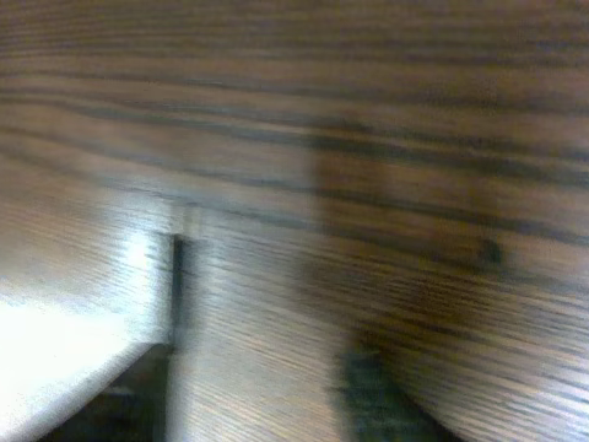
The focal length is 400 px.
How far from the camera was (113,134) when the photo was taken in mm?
112

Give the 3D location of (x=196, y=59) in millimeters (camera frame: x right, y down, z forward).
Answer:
(-23, -38, 93)

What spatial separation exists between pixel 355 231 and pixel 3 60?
13.1 cm

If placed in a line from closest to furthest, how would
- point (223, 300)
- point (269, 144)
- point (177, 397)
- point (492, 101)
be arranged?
point (492, 101) < point (269, 144) < point (223, 300) < point (177, 397)

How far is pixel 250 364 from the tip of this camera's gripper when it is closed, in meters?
0.021

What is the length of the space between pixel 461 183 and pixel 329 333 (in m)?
0.047

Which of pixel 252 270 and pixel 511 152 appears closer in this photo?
pixel 511 152

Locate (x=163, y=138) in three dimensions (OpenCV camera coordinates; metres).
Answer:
(-0.035, -0.022, 0.104)

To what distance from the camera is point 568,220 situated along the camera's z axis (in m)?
0.071

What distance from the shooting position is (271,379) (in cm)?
11.3

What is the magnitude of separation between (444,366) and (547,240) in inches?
1.34

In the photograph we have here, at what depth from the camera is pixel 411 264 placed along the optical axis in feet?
0.278

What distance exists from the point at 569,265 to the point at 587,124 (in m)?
0.024

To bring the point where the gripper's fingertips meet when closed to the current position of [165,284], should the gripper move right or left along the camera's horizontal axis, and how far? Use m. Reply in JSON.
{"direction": "left", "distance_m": 0.031}

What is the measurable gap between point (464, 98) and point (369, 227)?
30 millimetres

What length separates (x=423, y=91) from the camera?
0.244 feet

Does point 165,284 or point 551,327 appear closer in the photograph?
point 551,327

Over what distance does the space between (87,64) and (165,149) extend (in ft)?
0.116

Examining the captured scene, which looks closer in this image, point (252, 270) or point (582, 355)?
point (582, 355)

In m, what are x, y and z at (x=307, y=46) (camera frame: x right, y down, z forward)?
(0.002, -0.035, 0.081)

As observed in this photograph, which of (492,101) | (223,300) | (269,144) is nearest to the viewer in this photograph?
(492,101)

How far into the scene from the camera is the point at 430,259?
0.083m

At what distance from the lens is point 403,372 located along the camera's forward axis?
93 mm

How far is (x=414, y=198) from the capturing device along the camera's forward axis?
0.265 ft

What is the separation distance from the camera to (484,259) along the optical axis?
3.09 inches

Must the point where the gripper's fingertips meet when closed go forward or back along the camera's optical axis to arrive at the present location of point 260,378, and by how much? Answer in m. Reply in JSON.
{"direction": "forward", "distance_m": 0.020}

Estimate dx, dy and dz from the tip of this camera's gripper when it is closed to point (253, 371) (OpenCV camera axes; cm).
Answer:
(-0.3, 0.9, 2.1)
